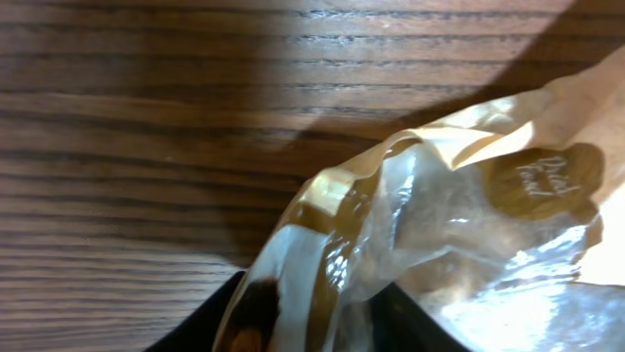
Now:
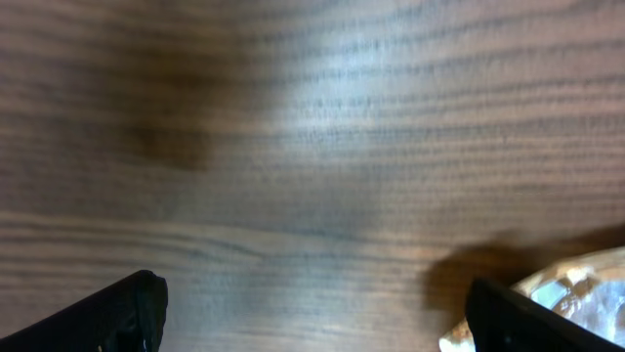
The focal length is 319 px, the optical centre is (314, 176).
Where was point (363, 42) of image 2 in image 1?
out of view
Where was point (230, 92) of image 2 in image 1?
out of view
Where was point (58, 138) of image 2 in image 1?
out of view
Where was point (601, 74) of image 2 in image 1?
out of view
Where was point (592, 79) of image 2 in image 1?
out of view
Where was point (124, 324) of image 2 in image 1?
on the gripper
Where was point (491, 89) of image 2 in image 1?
out of view
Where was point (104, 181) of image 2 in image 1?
out of view
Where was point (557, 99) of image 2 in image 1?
out of view
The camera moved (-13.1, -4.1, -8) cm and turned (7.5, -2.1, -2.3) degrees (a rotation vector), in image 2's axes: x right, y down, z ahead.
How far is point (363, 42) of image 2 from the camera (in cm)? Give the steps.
Same point in image 1: out of view, so can't triangulate
Depth: about 12.7 cm
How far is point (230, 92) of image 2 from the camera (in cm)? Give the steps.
Same point in image 1: out of view, so can't triangulate
Depth: about 12.5 cm
